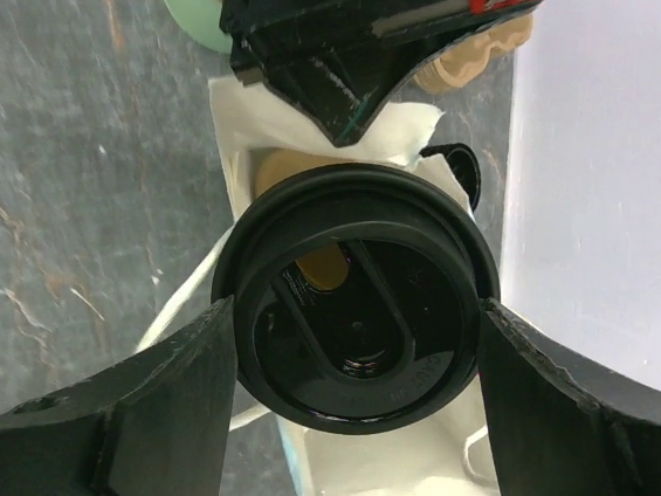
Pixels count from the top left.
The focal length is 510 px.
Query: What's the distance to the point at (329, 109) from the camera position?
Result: Close to 219 mm.
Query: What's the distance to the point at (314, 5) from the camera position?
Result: Close to 146 mm.
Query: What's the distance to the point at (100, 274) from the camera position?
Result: Close to 405 mm.
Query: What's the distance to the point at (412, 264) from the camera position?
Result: Close to 138 mm.
